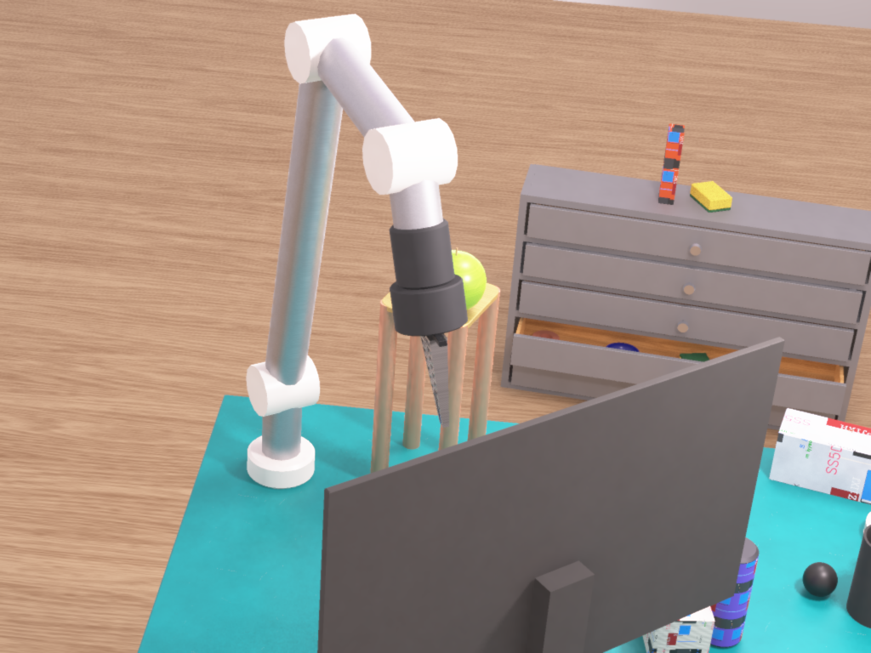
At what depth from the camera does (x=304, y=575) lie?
6.846 feet

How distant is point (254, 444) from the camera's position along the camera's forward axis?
7.412ft

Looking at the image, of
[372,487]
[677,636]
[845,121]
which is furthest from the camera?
[845,121]

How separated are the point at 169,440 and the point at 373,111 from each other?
2220 millimetres

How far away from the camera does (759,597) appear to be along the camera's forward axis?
2.109 metres

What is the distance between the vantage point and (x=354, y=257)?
4668 millimetres

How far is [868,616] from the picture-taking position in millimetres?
2066

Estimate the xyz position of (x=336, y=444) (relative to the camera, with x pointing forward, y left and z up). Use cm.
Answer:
(233.4, 13.6, -16.1)

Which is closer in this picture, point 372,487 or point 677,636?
point 372,487

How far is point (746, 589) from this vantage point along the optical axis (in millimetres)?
1979

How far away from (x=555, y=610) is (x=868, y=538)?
58.0 centimetres

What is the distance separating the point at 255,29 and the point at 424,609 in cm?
473.8

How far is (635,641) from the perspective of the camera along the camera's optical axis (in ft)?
6.634

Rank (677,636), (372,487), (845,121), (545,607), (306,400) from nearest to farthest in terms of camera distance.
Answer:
(372,487) → (545,607) → (677,636) → (306,400) → (845,121)

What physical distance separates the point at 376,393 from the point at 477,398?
0.469 feet

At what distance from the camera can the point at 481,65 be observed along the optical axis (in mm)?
5941

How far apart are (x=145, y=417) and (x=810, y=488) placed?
1999 mm

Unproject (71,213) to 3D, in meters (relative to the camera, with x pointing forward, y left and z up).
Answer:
(4.776, 1.022, 0.316)

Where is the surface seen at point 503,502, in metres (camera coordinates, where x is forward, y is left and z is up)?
(1.588, -0.063, -0.164)

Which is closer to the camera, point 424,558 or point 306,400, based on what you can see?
point 424,558

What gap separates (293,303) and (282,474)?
26.1 centimetres

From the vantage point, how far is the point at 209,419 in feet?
12.924

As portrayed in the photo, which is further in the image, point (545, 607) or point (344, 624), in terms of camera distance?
point (545, 607)
